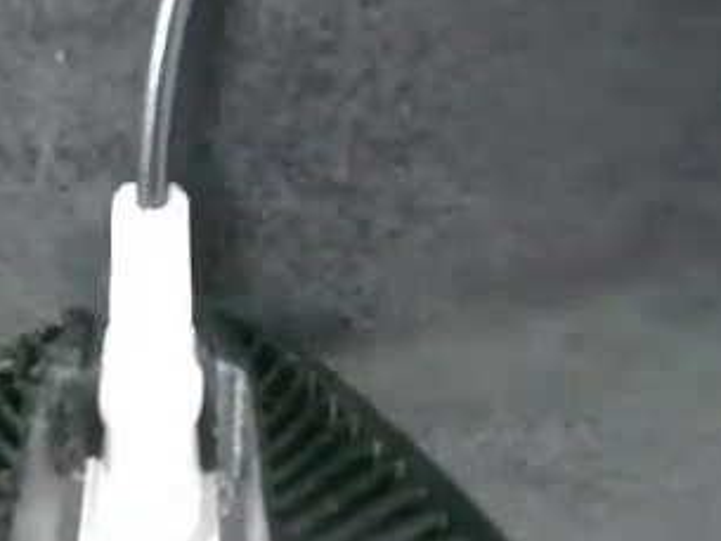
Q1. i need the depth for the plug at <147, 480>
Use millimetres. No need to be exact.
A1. Roughly 117 mm

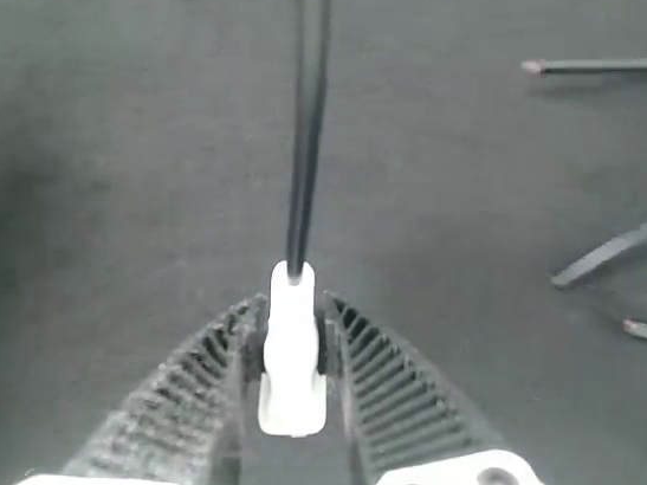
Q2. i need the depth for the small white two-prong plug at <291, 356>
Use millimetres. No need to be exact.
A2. Roughly 117 mm

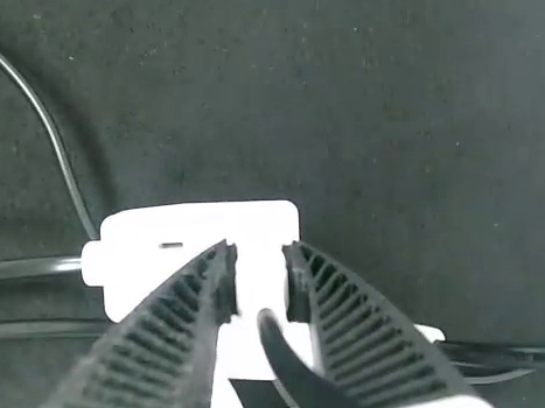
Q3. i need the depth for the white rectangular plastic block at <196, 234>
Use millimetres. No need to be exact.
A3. Roughly 144 mm

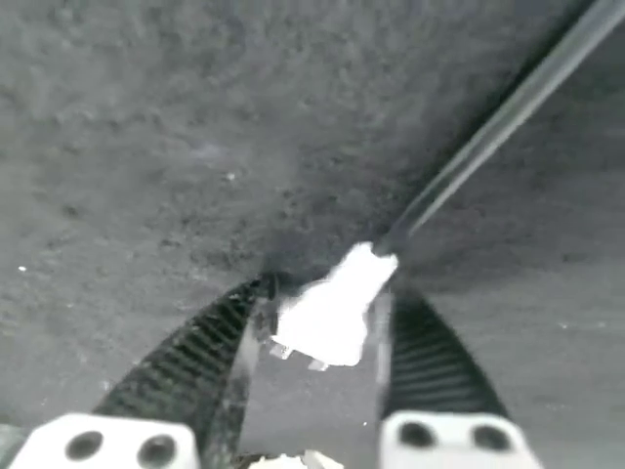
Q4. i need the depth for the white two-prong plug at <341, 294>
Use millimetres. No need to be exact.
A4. Roughly 122 mm

